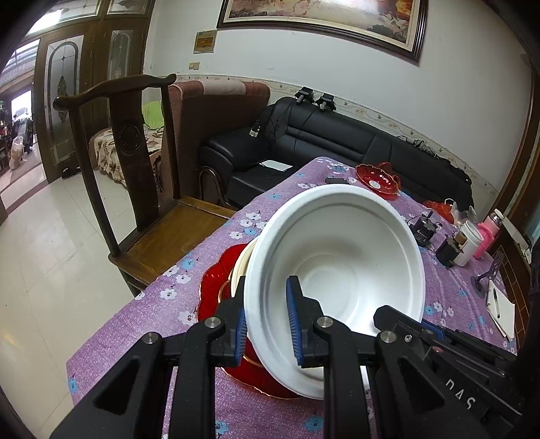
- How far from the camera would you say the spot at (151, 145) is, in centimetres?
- About 138.5 centimetres
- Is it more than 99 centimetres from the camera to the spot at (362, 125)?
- Yes
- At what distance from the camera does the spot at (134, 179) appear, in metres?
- About 0.539 metres
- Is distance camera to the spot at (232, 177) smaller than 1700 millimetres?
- Yes
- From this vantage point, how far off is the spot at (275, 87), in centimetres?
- About 156.5 centimetres
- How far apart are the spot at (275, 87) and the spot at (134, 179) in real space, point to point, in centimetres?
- About 158.4 centimetres
